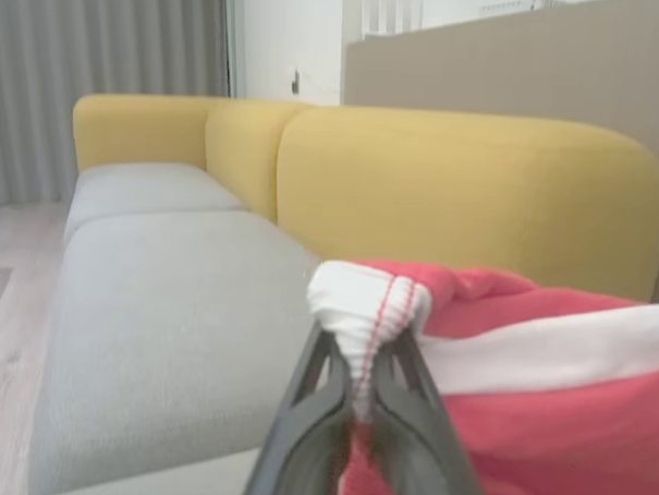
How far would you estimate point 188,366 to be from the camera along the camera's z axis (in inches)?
27.69

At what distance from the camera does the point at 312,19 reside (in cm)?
216.8

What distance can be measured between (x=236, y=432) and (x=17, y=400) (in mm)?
890

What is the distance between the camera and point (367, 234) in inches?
44.06

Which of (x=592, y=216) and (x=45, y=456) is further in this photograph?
(x=592, y=216)

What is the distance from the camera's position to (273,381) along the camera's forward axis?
0.692m

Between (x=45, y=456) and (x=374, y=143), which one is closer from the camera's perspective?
(x=45, y=456)

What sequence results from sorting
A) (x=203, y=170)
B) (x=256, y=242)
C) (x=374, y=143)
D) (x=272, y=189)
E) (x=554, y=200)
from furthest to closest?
(x=203, y=170), (x=272, y=189), (x=256, y=242), (x=374, y=143), (x=554, y=200)

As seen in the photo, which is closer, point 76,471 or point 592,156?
point 76,471

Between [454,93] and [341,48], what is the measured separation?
725mm

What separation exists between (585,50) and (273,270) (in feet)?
2.350

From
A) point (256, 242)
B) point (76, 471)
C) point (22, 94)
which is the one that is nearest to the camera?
point (76, 471)

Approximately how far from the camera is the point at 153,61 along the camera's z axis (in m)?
3.489

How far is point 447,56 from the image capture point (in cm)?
137.4

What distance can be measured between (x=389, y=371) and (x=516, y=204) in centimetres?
68.9

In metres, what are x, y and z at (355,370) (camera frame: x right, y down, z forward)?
(0.004, 0.020, 0.087)

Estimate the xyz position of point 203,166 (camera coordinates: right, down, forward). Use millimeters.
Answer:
(-643, -412, 2792)

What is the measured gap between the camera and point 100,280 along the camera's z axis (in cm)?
103.7

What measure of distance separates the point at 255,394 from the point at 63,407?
0.229 m

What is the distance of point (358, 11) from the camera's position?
191.8cm

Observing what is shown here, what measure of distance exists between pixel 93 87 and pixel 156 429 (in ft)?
10.720

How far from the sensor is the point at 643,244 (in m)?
0.771

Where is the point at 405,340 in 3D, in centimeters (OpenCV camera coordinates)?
(1.3, 1.6, 9.2)
